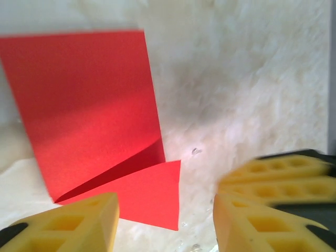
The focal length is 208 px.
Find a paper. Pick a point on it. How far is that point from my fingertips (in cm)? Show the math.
Where the fingertips would meet: at (166, 203), depth ≈ 9.4 cm
Paper: at (89, 99), depth ≈ 14.6 cm
Ahead = object depth - fingertip depth = 14.6 - 9.4 = 5.2 cm
Right of the fingertips ≈ -5.4 cm
Down from the fingertips ≈ -5.4 cm
Straight-line distance = sqrt(ahead^2 + right^2 + down^2) = sqrt(5.2^2 + (-5.4)^2 + (-5.4)^2) = 9.2 cm
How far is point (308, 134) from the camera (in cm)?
41.7
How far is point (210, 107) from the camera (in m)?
0.225
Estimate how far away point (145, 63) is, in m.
0.170
